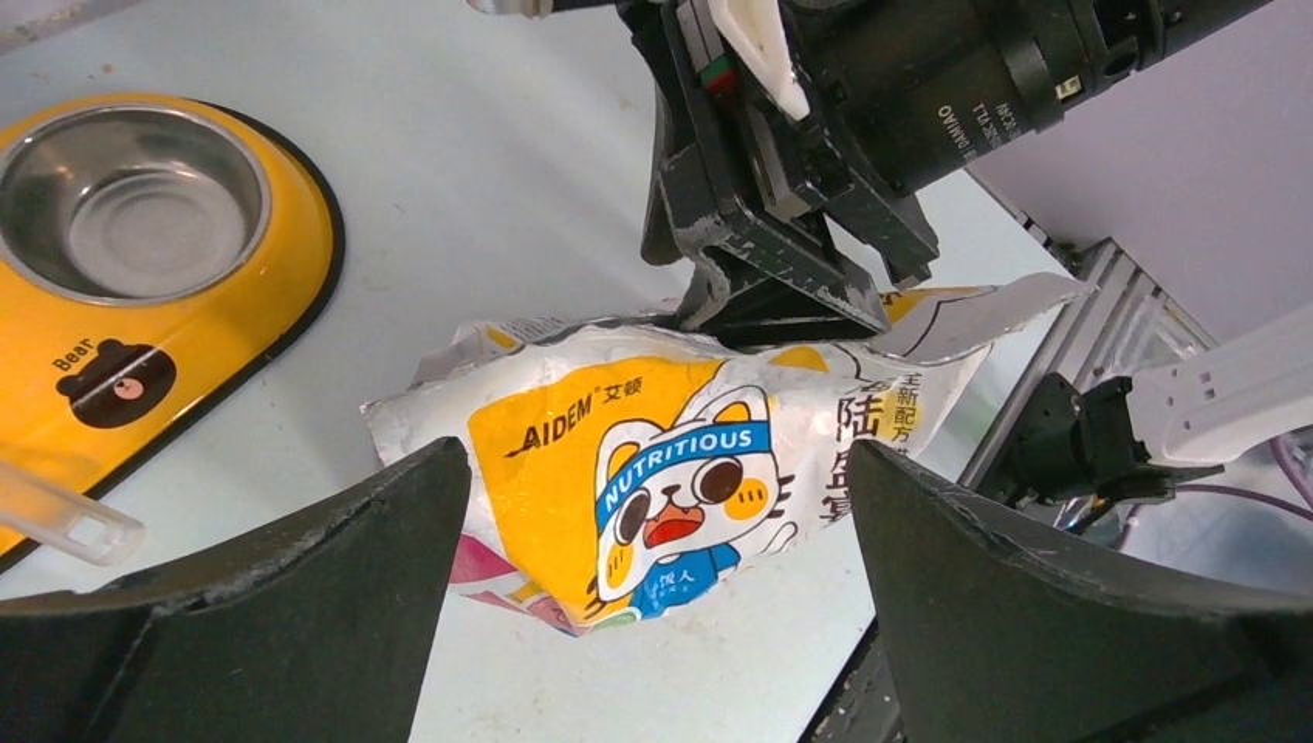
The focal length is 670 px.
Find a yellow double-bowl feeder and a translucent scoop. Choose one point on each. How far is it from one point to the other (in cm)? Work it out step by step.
Yellow double-bowl feeder: at (171, 217), depth ≈ 43.5 cm
Translucent scoop: at (56, 517), depth ≈ 31.0 cm
Difference across the image ≈ 17.5 cm
Depth difference = 43.5 - 31.0 = 12.5 cm
Straight-line distance = sqrt(difference across the image^2 + depth difference^2) = sqrt(17.5^2 + 12.5^2) = 21.5 cm
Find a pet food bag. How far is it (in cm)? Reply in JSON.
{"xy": [658, 441], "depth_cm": 27.7}
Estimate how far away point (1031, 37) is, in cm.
13.1
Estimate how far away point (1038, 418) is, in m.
0.594
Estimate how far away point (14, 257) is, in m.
0.365
